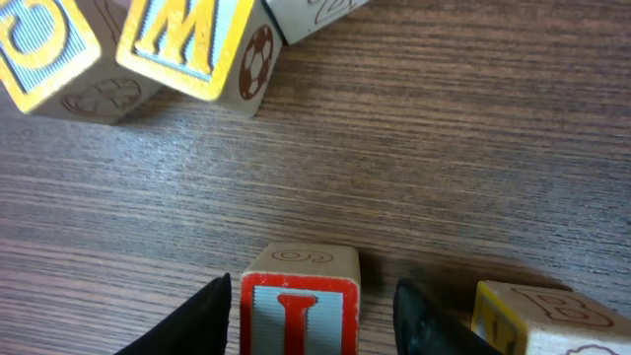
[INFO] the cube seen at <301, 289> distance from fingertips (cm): 1.6
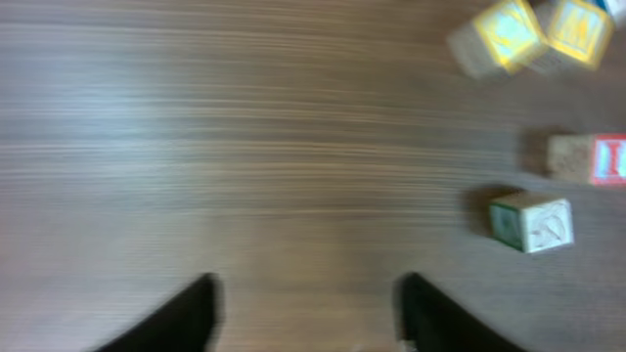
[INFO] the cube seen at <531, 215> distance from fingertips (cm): 16.5
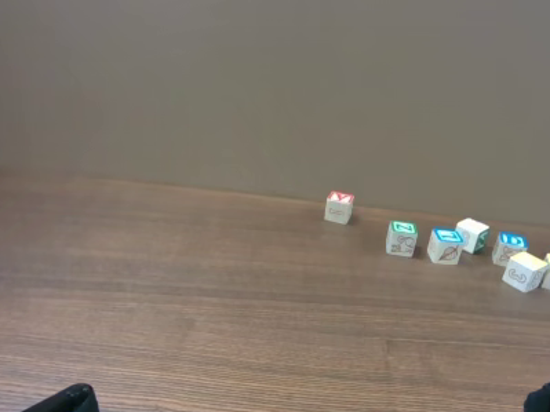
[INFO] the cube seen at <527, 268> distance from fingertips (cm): 43.7
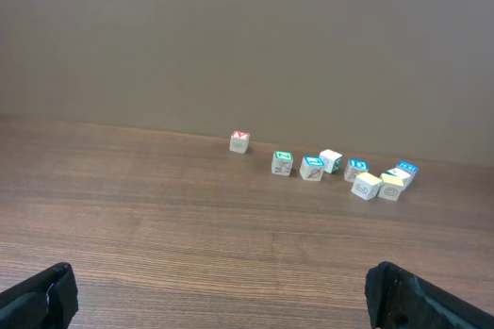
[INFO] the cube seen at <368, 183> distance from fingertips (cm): 43.7
